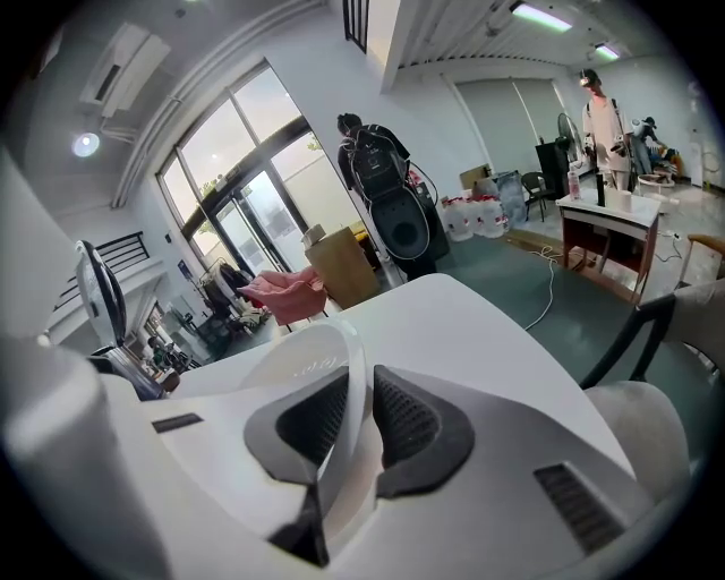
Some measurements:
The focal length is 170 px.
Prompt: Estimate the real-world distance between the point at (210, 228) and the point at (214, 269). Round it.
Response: Around 0.9 m, point to point.

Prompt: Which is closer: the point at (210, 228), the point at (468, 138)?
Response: The point at (468, 138), I think.

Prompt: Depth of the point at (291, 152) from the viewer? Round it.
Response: Roughly 2.3 m.

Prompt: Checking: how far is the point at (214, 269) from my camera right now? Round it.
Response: Roughly 2.7 m.

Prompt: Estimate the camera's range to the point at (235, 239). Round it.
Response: 2.8 m or so.

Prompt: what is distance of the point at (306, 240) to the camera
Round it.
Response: The point at (306, 240) sits about 1.7 m away.

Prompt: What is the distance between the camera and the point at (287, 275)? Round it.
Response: I'd estimate 2.0 m.

